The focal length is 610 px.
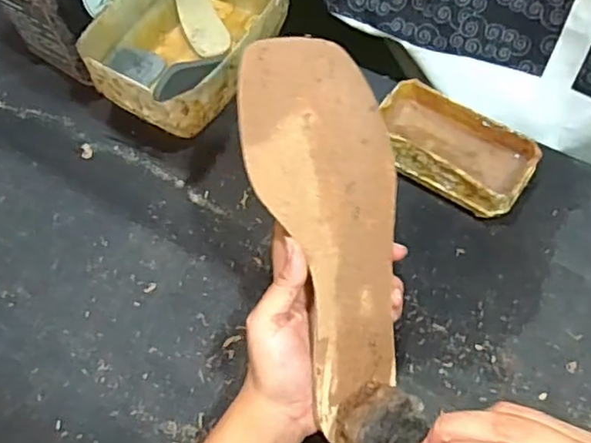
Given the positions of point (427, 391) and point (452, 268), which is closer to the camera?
point (427, 391)

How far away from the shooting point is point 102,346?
45.5 centimetres

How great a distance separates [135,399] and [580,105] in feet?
1.64

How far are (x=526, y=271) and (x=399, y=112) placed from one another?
6.62 inches

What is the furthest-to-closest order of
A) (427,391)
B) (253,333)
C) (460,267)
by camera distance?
1. (460,267)
2. (427,391)
3. (253,333)

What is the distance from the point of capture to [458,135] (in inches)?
20.12

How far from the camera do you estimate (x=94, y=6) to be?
51.0 centimetres

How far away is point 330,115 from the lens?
0.36 meters

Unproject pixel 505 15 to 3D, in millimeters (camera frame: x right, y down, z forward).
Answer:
(202, -198, 593)

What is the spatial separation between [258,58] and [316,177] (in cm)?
7.9

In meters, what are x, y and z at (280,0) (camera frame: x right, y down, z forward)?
(-0.013, -0.195, 0.535)

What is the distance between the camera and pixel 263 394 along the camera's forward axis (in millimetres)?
353

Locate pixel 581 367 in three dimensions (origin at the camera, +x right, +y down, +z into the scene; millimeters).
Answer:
(208, 106, 455)

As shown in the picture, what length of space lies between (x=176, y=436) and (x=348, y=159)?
224 millimetres

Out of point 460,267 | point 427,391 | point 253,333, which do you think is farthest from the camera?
point 460,267

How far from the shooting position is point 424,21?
603 millimetres

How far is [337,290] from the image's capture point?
0.36m

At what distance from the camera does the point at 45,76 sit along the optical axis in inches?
24.62

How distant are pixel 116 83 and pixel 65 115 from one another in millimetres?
149

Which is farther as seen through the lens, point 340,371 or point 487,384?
point 487,384

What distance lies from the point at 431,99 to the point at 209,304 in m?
0.25

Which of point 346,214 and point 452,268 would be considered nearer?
point 346,214

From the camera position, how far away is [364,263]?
361 mm
